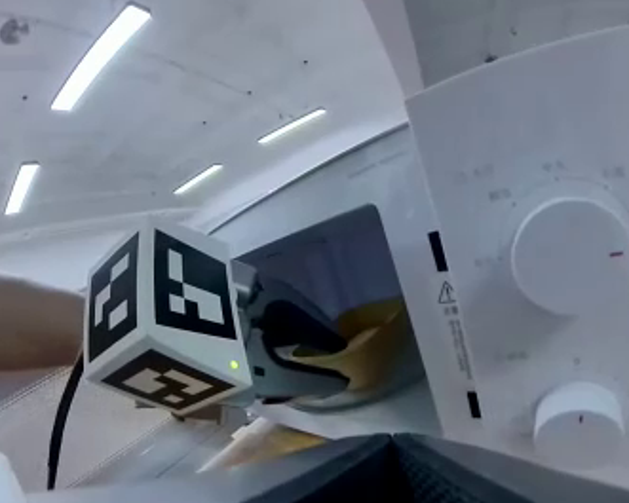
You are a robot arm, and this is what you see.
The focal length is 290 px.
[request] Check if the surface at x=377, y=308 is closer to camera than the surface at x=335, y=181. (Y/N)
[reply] N
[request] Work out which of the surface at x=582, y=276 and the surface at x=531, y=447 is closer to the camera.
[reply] the surface at x=582, y=276
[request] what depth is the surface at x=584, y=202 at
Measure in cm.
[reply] 6.0 centimeters
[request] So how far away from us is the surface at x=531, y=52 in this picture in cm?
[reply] 7.0 centimeters
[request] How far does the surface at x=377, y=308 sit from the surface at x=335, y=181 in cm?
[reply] 28.9 centimeters
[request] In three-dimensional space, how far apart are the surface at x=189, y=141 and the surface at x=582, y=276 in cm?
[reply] 574.0 centimeters
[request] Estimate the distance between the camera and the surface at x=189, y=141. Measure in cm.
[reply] 497.5 centimeters
